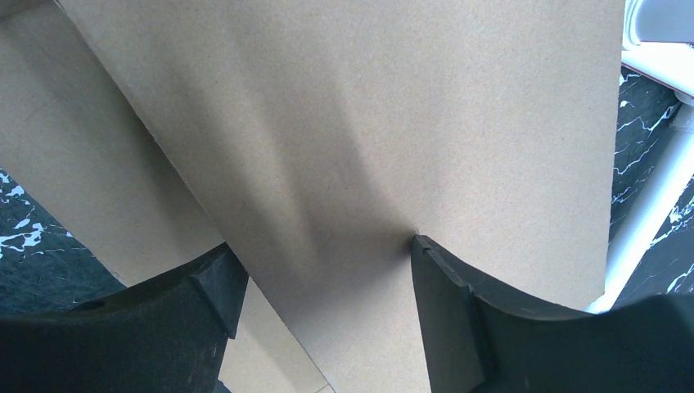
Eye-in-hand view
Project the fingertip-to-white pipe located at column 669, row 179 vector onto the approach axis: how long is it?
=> About 0.113m
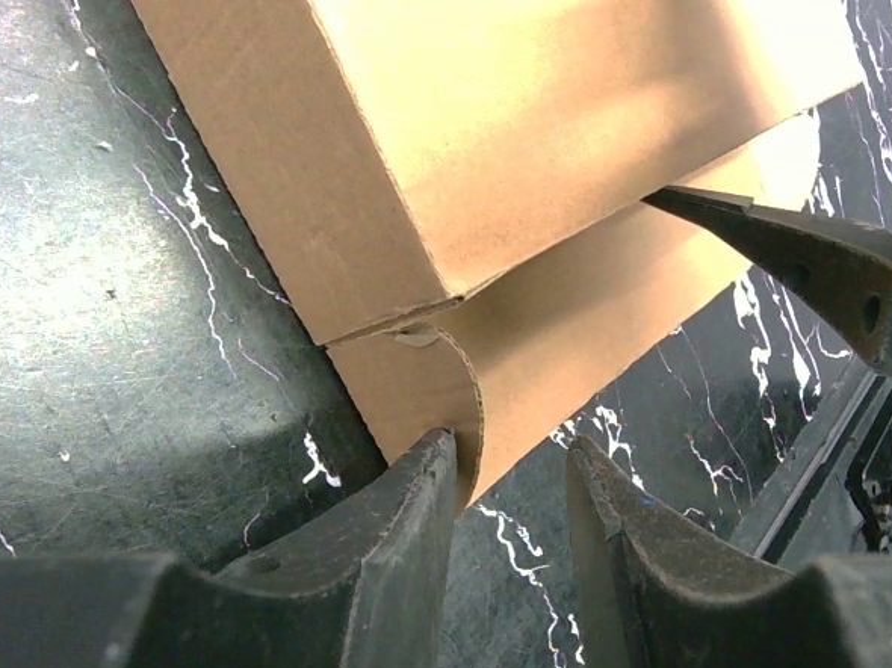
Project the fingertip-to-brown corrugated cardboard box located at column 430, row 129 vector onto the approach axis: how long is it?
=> About 0.040m
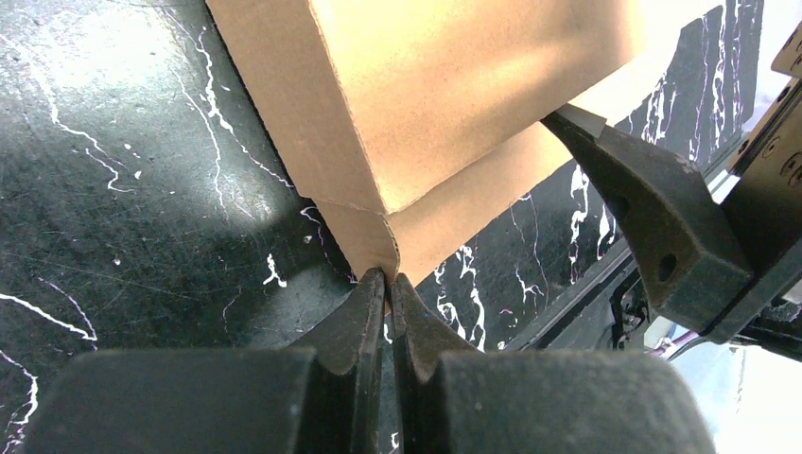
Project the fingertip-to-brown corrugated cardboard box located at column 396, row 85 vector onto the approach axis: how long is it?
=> About 0.016m
